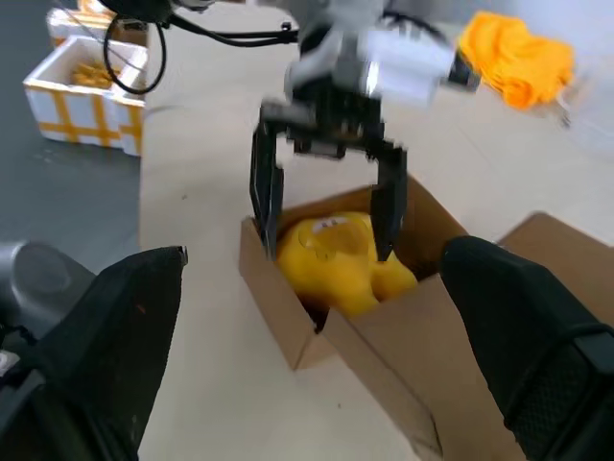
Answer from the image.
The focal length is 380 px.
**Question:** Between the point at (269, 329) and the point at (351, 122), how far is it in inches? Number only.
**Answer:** 5.7

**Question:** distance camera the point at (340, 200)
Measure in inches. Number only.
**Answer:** 10.3

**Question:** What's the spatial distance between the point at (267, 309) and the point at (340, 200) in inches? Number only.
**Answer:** 3.5

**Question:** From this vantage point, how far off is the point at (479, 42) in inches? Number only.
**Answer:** 26.6

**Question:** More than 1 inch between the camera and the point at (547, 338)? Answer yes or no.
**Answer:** yes

